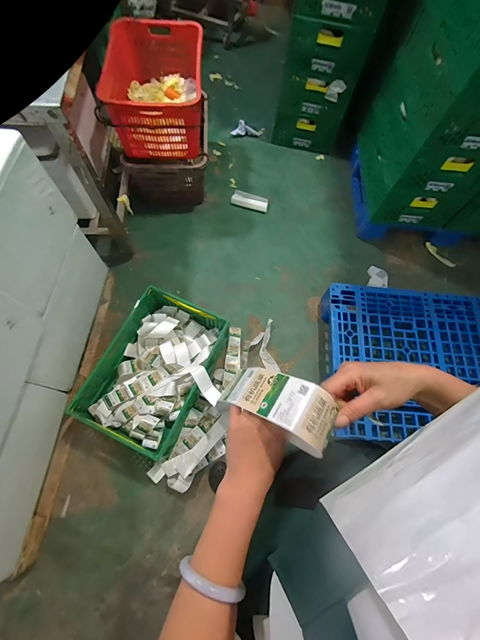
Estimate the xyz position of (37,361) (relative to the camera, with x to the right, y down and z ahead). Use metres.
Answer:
(-0.647, 0.132, 0.911)

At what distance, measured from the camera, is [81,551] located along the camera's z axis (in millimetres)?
1094

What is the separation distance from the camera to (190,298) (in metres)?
1.503

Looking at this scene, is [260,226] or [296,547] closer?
[296,547]

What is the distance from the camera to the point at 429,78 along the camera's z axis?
1119 mm

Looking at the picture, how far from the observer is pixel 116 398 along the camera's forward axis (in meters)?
1.195

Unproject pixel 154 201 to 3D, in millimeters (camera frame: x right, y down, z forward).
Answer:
(-485, -672, 1625)

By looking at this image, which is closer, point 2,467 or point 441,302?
point 2,467

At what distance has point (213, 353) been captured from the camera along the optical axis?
1216mm

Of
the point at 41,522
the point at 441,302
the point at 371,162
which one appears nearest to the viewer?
the point at 41,522

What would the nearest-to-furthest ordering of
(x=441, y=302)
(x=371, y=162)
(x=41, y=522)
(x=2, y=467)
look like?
(x=2, y=467), (x=41, y=522), (x=441, y=302), (x=371, y=162)

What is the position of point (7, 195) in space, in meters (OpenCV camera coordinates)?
(-0.589, -0.316, 0.724)

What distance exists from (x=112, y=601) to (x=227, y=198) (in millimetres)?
1906

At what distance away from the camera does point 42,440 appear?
1.061 metres

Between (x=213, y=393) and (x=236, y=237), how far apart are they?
2.981ft

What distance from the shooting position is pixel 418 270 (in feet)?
5.028

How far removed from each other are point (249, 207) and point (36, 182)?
1096 millimetres

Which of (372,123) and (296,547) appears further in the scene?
(372,123)

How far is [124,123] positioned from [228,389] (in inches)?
51.49

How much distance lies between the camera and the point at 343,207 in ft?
5.500

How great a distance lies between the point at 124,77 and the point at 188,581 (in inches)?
78.59

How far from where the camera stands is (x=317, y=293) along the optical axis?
59.18 inches

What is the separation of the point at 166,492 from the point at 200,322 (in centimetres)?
71.1
